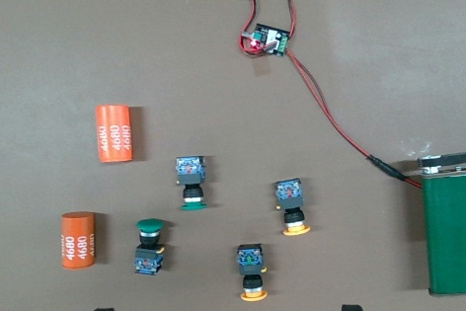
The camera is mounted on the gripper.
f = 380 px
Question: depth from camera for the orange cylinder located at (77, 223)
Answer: 565 mm

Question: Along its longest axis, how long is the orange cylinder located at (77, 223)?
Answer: 84 mm

